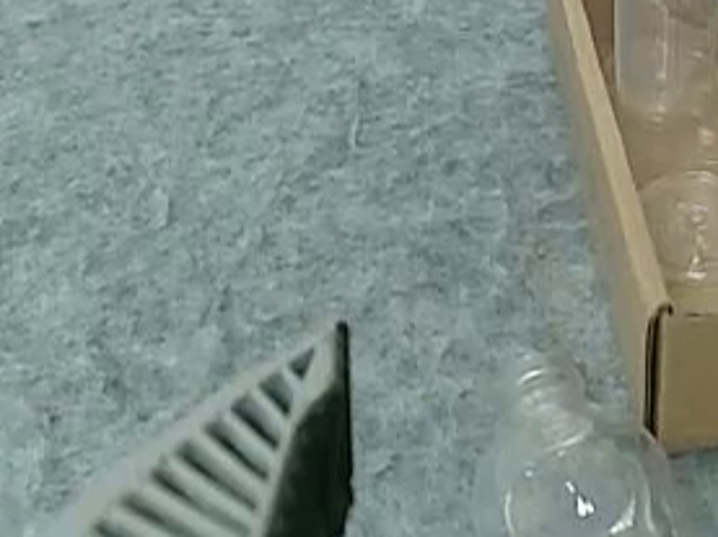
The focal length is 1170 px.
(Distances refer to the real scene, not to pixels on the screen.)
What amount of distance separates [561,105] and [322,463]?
31.0cm

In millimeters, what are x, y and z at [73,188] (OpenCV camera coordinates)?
(-101, -29, 428)

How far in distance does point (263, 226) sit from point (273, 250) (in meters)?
0.012

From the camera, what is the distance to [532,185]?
381mm

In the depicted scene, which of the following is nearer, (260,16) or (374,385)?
(374,385)

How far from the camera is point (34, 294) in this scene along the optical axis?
39.6 cm

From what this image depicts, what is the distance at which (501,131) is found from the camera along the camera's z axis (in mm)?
401

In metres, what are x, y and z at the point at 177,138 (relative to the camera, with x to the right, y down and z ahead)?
(-0.066, -0.048, 0.435)

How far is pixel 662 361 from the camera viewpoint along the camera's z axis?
0.889 feet

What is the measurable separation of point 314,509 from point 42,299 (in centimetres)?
30.0

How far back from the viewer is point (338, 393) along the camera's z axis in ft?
0.389

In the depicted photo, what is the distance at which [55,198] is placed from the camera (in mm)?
426

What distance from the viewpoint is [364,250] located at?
0.378 meters

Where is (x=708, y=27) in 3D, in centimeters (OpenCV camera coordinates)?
(8.9, -6.1, 28.7)

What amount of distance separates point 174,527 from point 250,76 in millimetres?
368

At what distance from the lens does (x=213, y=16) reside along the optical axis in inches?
19.03

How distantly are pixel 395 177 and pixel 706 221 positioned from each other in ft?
0.365

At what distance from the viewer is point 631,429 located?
29.7 centimetres

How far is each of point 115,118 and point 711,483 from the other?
0.869 feet
